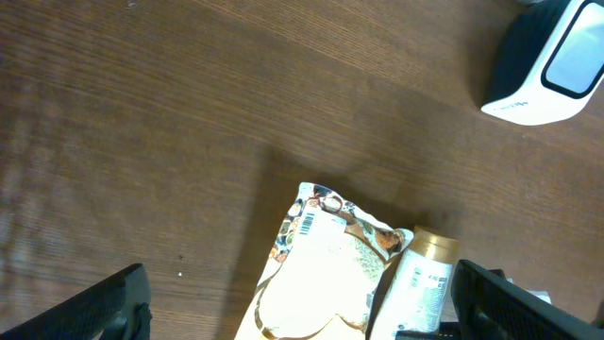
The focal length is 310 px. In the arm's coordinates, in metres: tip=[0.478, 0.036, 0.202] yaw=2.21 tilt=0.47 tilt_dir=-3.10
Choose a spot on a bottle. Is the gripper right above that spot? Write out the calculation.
Bottle: at (411, 305)
Going straight down, the gripper lands at: (242, 189)
Gap right in the picture ≈ 0.176 m
Gap up in the picture ≈ -0.126 m
Picture right, in the arm's axes = (cos(yaw), sin(yaw)) = (cos(2.21), sin(2.21)) = (-0.597, 0.803)
Picture up, in the arm's axes = (-sin(yaw), cos(yaw)) = (-0.803, -0.597)
Move = gap right × picture right + gap up × picture up = 0.176 × (-0.597, 0.803) + (-0.126) × (-0.803, -0.597) = (-0.004, 0.217) m
New position = tip + move = (0.478, 0.036) + (-0.004, 0.217) = (0.474, 0.253) m
Length of the move = √((-0.004)² + 0.217²) = 0.217 m
Lined up (within 0.02 m)? 0.217 ≥ 0.02, so no
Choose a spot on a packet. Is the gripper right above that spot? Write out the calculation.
Packet: at (336, 246)
Going straight down, the gripper lands at: (242, 189)
Gap right in the picture ≈ 0.091 m
Gap up in the picture ≈ -0.057 m
Picture right, in the arm's axes = (cos(yaw), sin(yaw)) = (cos(2.21), sin(2.21)) = (-0.597, 0.803)
Picture up, in the arm's axes = (-sin(yaw), cos(yaw)) = (-0.803, -0.597)
Move = gap right × picture right + gap up × picture up = 0.091 × (-0.597, 0.803) + (-0.057) × (-0.803, -0.597) = (-0.009, 0.107) m
New position = tip + move = (0.478, 0.036) + (-0.009, 0.107) = (0.469, 0.143) m
Length of the move = √((-0.009)² + 0.107²) = 0.107 m
Lined up (within 0.02 m)? 0.107 ≥ 0.02, so no
